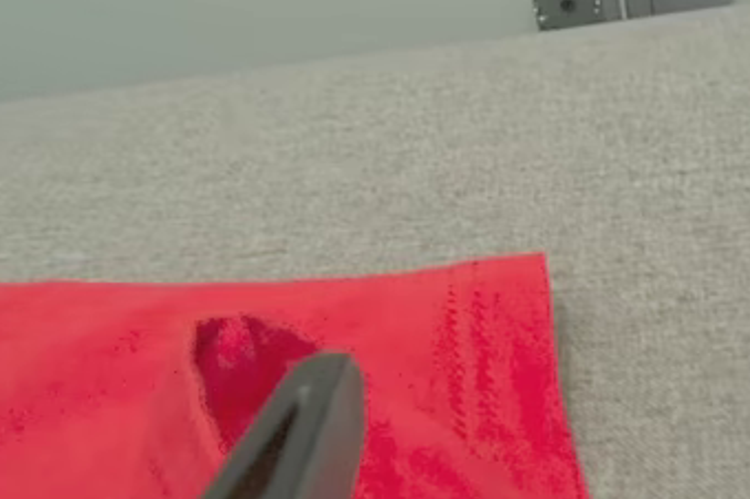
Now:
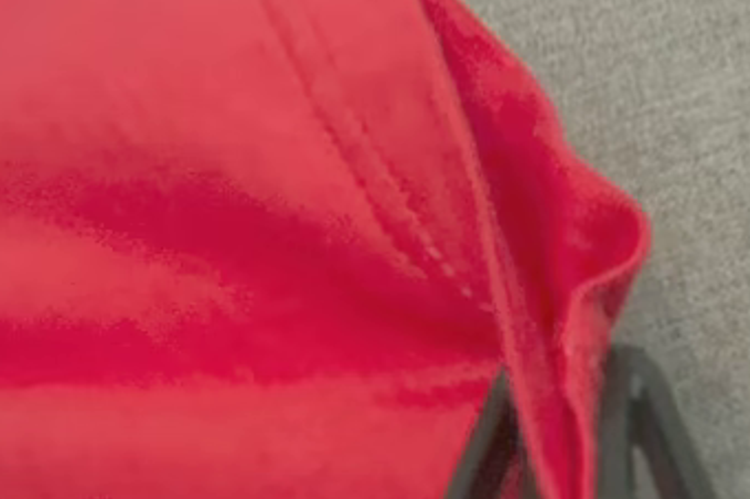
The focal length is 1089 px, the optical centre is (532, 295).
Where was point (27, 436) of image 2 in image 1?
out of view
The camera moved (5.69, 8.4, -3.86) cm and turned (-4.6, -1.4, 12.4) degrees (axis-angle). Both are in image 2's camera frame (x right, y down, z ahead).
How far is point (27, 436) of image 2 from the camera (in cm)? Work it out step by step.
In image 1: out of view, so can't triangulate
Depth ≈ 13.4 cm
